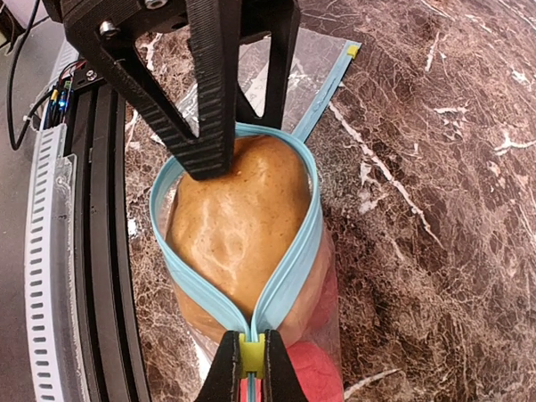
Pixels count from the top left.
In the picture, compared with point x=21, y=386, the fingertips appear higher.
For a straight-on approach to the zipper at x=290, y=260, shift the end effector 0 inches right and 1 inch up.
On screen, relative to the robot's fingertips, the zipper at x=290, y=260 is higher.
